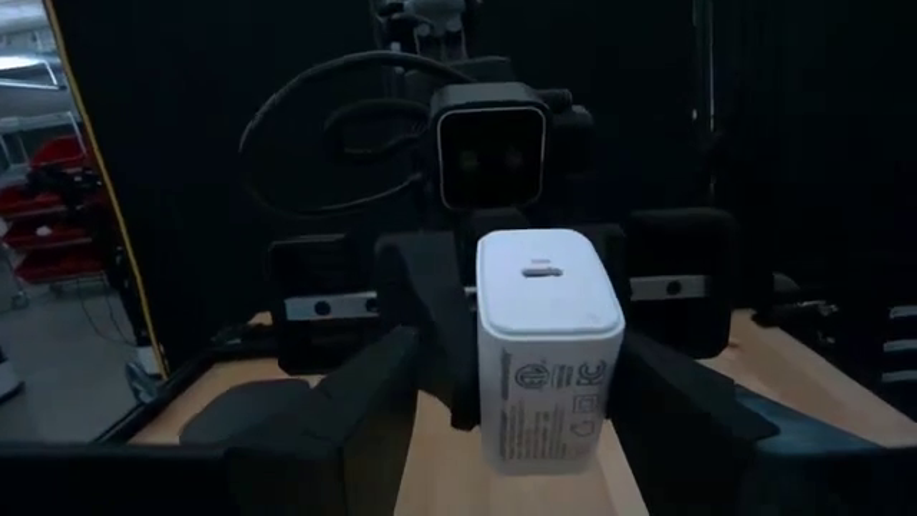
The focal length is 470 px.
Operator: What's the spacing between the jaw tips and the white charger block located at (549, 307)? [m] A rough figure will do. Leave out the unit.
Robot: 0.02
